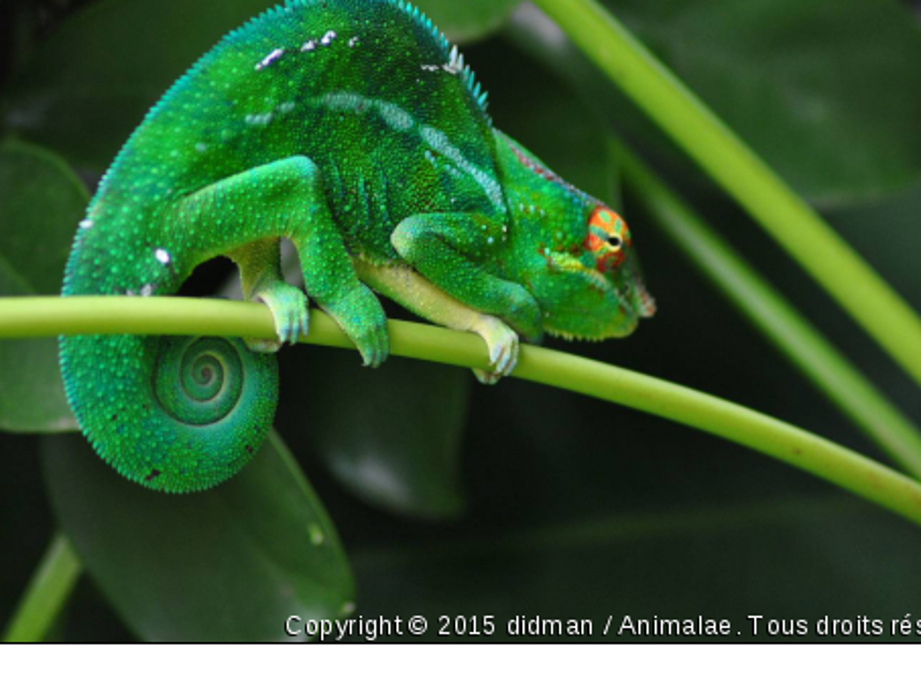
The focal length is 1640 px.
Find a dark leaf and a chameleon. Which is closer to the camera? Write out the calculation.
Dark leaf: at (779, 55), depth ≈ 58.0 cm
Chameleon: at (352, 218), depth ≈ 36.3 cm
Comparison: 36.3 < 58.0
Closer to the camera: chameleon
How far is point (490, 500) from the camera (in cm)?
59.8
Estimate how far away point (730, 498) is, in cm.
59.5
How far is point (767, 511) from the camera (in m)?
0.590
